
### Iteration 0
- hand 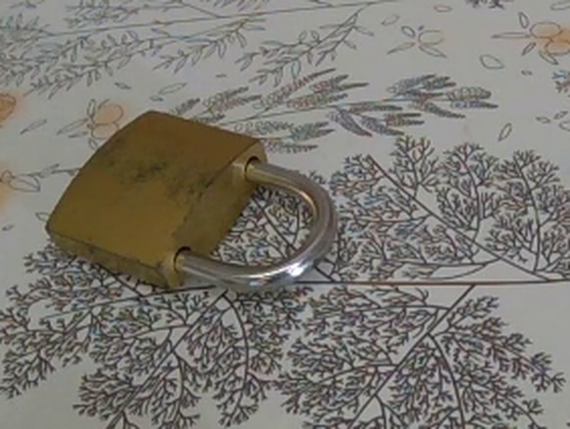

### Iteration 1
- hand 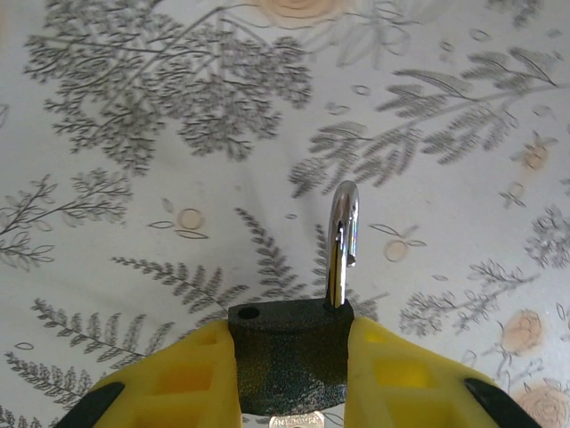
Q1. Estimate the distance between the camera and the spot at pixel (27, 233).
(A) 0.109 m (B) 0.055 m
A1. (A) 0.109 m

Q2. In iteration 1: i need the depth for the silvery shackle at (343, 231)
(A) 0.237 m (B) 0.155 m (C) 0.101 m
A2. (C) 0.101 m

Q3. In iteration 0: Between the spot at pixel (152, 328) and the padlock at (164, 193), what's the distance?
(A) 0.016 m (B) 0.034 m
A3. (B) 0.034 m

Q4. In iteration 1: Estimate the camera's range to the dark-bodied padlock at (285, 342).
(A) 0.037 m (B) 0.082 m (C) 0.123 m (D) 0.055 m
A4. (B) 0.082 m

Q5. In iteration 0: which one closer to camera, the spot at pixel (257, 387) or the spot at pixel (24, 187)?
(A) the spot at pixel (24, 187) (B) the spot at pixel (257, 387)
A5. (B) the spot at pixel (257, 387)

